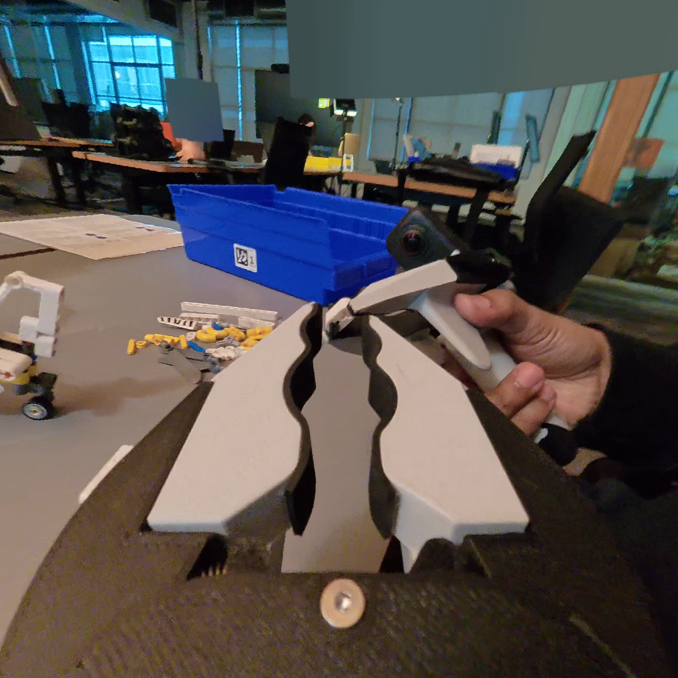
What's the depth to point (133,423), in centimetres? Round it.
Close to 24 cm.

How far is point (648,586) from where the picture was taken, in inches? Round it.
It's 7 in away.

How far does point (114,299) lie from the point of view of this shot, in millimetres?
Looks like 414 mm.

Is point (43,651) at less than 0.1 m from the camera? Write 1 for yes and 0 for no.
1

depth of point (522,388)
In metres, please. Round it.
Its depth is about 0.19 m.

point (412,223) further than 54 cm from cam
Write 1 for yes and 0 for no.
0

